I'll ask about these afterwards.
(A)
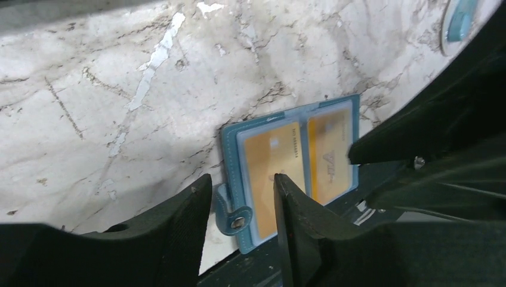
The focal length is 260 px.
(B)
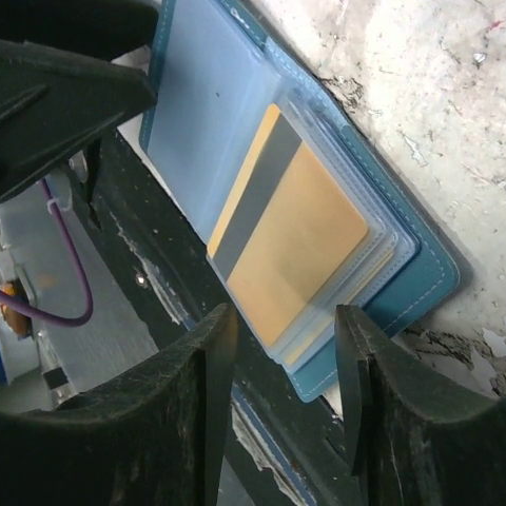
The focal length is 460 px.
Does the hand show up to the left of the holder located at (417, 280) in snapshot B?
Yes

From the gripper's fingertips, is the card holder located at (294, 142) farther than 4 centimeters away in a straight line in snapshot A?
Yes

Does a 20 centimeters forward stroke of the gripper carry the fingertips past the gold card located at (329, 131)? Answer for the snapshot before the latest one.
Yes

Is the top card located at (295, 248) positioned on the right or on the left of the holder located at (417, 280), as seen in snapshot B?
Left

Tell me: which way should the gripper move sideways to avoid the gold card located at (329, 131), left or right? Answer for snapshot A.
Left

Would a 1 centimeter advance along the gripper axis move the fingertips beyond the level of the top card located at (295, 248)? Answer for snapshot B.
No

